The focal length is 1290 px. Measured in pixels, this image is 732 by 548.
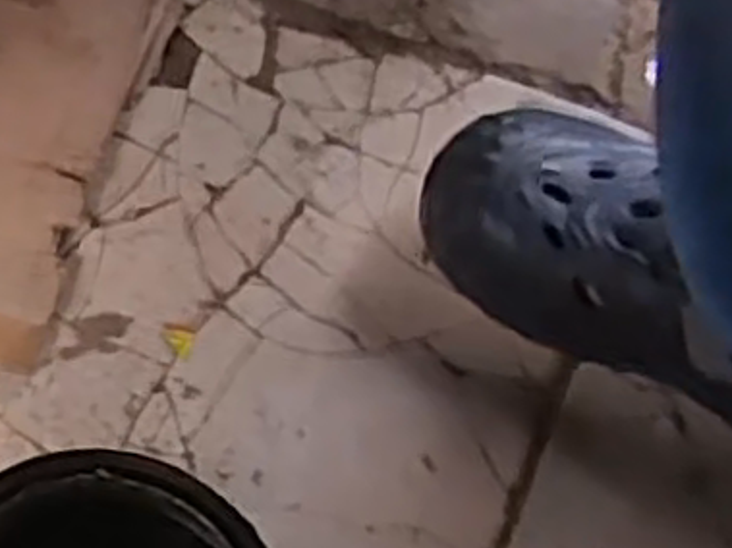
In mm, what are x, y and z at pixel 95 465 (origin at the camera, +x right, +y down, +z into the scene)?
(-104, 75, 493)

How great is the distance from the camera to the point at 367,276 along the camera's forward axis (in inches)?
27.69

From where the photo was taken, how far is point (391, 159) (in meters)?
0.728

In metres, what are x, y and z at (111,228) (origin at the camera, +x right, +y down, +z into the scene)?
(-0.137, -0.025, 0.692)

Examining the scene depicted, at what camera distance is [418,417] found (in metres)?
0.675

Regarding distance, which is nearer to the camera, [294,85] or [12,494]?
[12,494]

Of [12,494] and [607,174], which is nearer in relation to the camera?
[12,494]

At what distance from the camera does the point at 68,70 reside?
2.308 feet

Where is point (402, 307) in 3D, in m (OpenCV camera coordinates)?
(0.018, 0.018, 0.701)

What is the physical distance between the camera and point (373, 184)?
72.0 centimetres

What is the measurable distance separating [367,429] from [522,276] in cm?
10.8

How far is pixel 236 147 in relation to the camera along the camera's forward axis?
2.375 ft

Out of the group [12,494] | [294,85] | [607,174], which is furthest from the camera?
[294,85]

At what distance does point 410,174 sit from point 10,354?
23.7 centimetres

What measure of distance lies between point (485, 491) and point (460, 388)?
5.3cm

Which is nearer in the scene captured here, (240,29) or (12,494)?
(12,494)

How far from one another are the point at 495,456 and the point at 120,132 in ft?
0.877

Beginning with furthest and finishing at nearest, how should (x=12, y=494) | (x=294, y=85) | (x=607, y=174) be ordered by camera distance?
(x=294, y=85), (x=607, y=174), (x=12, y=494)

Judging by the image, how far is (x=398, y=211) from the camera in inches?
28.13

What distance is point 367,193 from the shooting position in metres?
0.719

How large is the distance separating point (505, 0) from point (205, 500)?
400 mm

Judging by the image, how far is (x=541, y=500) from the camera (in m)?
0.671

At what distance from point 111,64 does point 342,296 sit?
18.2 centimetres
